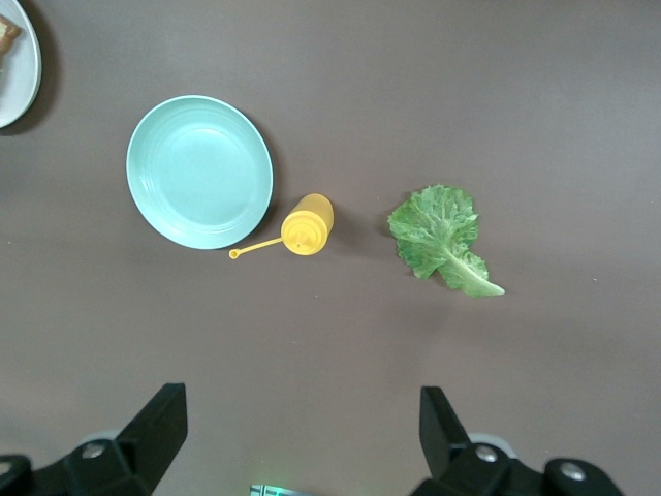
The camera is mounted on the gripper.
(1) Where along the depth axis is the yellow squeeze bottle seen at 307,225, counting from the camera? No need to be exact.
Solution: 40 cm
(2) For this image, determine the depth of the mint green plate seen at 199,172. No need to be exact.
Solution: 54 cm
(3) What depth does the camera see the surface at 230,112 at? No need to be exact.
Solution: 50 cm
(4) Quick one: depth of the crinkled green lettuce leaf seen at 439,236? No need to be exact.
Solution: 52 cm
